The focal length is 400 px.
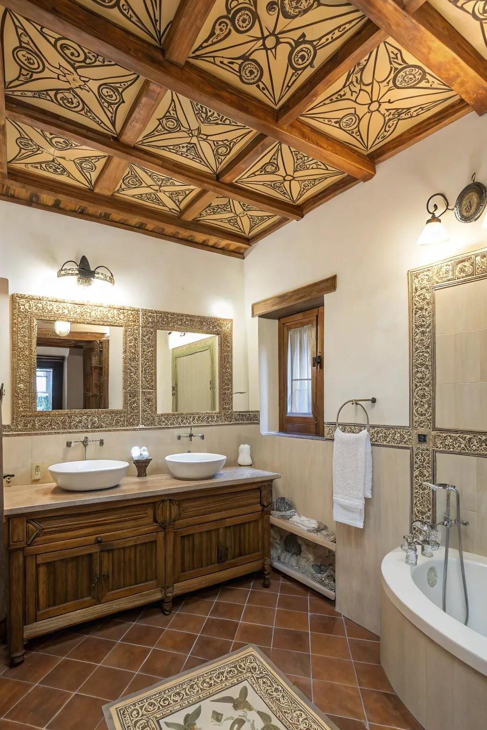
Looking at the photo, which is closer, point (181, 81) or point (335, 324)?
point (181, 81)

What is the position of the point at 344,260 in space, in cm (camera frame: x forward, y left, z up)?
(272, -69, 72)

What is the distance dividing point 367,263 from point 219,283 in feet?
4.87

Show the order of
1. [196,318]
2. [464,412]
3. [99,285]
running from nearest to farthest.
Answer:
[464,412] < [99,285] < [196,318]

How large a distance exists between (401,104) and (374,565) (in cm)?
254

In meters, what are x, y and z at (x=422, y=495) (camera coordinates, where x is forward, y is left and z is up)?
(2.18, -0.97, -0.71)

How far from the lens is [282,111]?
1.96 metres

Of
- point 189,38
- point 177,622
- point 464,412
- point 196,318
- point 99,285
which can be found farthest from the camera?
point 196,318

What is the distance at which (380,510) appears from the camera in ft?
7.84

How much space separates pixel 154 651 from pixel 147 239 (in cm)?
281

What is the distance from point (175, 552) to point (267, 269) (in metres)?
2.33

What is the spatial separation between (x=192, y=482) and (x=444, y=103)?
2.64 meters

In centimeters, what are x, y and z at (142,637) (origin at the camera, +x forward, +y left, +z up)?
(233, 59, -157)

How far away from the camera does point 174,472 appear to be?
110 inches

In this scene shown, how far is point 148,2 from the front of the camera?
1390mm

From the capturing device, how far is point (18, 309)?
2660 mm

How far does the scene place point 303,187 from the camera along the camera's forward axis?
2755 millimetres

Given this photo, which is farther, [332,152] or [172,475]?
[172,475]

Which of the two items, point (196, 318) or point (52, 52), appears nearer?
point (52, 52)

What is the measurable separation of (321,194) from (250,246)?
979 millimetres

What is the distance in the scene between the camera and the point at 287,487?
3.23 meters

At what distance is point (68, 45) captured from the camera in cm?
156

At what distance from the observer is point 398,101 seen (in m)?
1.95
